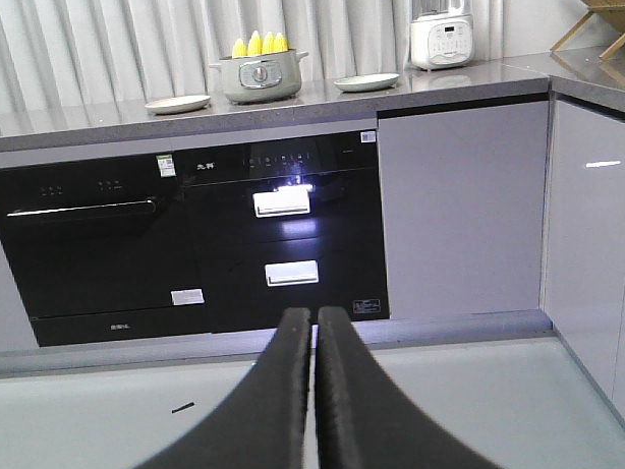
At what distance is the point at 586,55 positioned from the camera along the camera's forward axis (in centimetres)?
161.4

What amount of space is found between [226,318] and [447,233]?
2.462ft

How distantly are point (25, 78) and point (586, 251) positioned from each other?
2.061 m

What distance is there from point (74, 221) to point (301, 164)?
2.314 ft

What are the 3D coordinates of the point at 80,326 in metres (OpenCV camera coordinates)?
(-0.756, 0.299, 1.677)

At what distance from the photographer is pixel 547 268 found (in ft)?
4.928

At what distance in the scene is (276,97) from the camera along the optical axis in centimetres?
147.3

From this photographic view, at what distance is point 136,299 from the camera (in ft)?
5.350

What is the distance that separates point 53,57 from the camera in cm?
195.7

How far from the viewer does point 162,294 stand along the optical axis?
5.320 ft

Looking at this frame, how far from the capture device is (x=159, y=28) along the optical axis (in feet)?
6.290

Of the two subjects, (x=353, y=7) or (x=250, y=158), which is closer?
(x=250, y=158)

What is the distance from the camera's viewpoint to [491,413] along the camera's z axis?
1.335 metres

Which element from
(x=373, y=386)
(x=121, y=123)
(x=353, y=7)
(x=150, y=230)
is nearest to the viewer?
(x=373, y=386)

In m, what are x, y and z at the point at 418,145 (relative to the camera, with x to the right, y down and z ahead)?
(0.296, -0.247, 1.400)

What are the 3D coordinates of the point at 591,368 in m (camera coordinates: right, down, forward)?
(0.697, 0.335, 1.280)

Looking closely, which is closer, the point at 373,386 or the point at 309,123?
the point at 373,386

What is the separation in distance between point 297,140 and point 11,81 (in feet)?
4.496

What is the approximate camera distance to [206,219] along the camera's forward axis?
1516 millimetres

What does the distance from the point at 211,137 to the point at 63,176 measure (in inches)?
17.85

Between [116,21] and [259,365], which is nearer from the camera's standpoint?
[259,365]

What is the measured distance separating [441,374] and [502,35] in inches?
48.59

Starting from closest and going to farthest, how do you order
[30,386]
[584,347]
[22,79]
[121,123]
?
[584,347] → [121,123] → [30,386] → [22,79]
